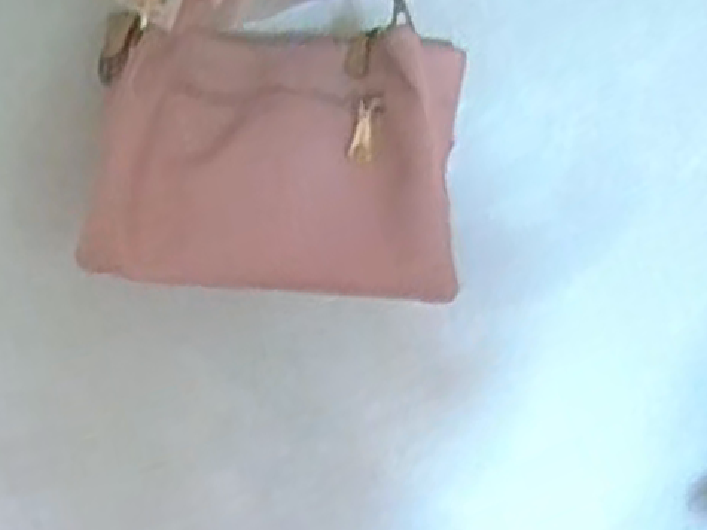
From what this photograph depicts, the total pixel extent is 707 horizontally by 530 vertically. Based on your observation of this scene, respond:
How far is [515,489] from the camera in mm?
1077

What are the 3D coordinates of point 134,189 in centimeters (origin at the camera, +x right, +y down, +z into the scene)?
(-13.2, -4.5, 71.0)

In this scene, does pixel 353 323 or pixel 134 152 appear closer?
pixel 134 152

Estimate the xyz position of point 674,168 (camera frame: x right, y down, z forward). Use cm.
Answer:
(27.6, -8.2, 102.0)

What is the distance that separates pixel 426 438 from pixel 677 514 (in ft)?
0.981

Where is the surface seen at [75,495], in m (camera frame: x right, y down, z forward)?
(-0.214, 0.177, 0.901)

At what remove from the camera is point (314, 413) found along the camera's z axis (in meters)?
0.953

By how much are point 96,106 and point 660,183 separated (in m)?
0.508

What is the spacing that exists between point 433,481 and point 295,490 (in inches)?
5.11

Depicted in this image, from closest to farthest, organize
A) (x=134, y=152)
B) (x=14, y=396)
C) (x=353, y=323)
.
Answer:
(x=134, y=152)
(x=14, y=396)
(x=353, y=323)

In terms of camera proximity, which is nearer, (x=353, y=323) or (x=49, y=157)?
(x=49, y=157)

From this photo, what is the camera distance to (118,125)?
2.329 ft

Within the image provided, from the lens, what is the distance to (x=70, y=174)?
76.1cm

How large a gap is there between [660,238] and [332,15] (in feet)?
1.312

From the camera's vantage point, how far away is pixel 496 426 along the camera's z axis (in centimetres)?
107.3

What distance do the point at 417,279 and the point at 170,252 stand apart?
15.1 centimetres

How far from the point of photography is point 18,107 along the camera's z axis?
73.5cm

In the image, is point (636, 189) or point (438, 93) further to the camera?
point (636, 189)

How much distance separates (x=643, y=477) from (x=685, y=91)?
371 millimetres

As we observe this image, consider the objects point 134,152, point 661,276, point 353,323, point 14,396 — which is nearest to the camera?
point 134,152

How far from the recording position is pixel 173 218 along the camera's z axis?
2.335 feet

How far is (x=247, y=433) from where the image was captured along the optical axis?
3.083 ft

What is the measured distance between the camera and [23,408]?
0.844 m
